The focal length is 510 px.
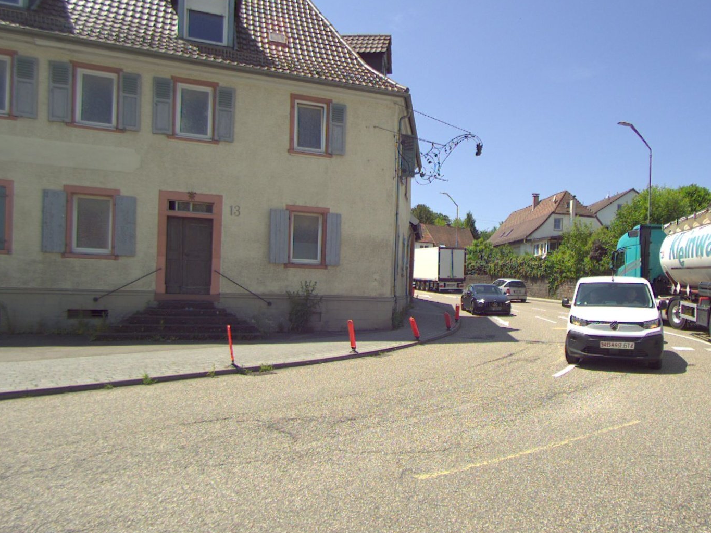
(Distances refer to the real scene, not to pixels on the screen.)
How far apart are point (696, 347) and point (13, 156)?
1750 centimetres

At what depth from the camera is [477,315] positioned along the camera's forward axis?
2178cm

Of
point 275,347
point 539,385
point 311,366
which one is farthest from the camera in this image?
point 275,347

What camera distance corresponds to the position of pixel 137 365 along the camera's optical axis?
28.8ft

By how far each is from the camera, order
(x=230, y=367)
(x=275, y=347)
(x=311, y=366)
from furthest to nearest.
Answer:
(x=275, y=347), (x=311, y=366), (x=230, y=367)

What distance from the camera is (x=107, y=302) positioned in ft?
44.3

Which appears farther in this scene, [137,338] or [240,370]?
[137,338]

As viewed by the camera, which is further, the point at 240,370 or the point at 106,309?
the point at 106,309

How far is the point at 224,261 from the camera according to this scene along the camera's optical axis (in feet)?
47.3

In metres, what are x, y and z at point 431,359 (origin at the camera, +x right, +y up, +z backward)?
(1.57, -1.83, -10.40)

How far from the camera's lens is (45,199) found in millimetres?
13181

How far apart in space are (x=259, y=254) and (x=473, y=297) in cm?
1283

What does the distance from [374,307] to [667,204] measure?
20893 millimetres

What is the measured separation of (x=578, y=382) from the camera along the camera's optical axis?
808 centimetres

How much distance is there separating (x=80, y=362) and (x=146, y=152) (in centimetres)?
682

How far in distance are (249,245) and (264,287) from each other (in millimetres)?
1199

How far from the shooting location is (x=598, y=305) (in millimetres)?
10080

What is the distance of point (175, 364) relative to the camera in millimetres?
8837

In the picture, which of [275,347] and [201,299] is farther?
[201,299]

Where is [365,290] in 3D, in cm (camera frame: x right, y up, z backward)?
(31, -72, -1557)

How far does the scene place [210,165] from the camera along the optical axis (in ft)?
47.1

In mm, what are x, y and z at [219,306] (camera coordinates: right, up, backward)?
(-3660, -1034, -14011)

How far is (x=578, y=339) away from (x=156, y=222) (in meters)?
10.8
